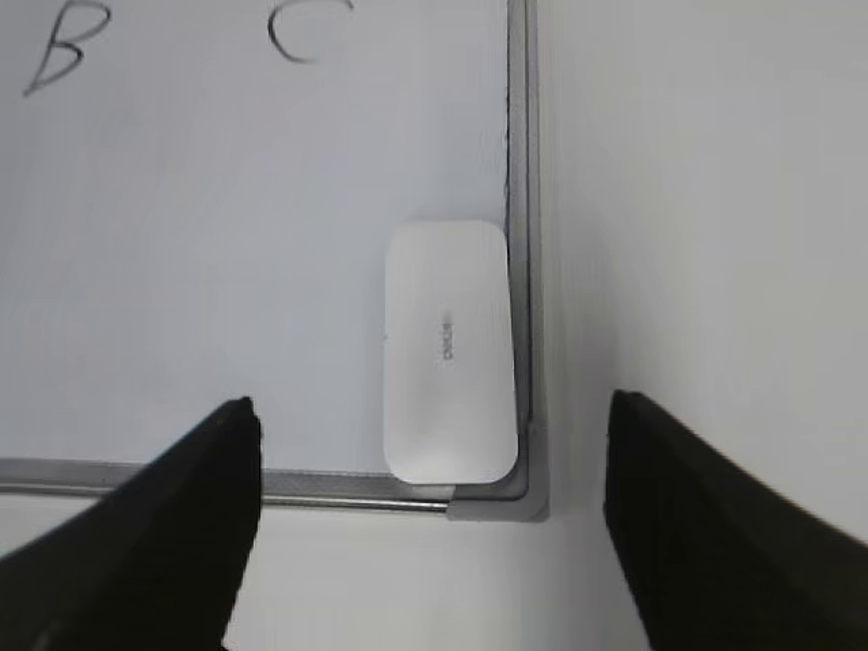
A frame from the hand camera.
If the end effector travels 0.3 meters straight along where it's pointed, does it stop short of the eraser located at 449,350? no
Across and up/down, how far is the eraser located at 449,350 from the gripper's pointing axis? right: 0.013 meters, then down: 0.085 meters
